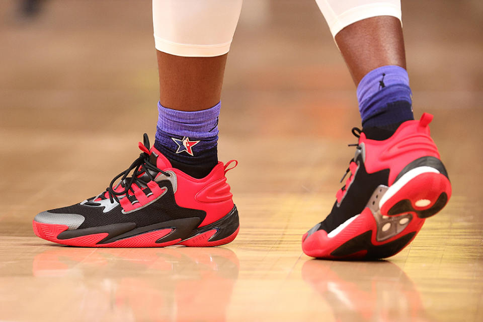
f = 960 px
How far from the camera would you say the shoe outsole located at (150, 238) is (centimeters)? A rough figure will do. From the lens, the shoe outsole located at (150, 238) is about 149 centimeters away.
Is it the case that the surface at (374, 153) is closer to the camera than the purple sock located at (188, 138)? Yes
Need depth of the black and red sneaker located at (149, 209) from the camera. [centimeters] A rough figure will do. The distance from the camera to the black and red sneaker located at (149, 209) is 150 centimeters.
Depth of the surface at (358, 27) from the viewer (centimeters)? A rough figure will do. Seen from the camera, the surface at (358, 27) lies at a depth of 133 centimeters.
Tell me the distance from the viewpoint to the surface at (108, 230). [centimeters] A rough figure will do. The estimated depth of the surface at (108, 230) from the camera is 148 centimeters.
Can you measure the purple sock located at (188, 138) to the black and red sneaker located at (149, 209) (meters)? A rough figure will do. The 3D distance between the purple sock located at (188, 138) and the black and red sneaker located at (149, 209) comes to 0.13 meters.
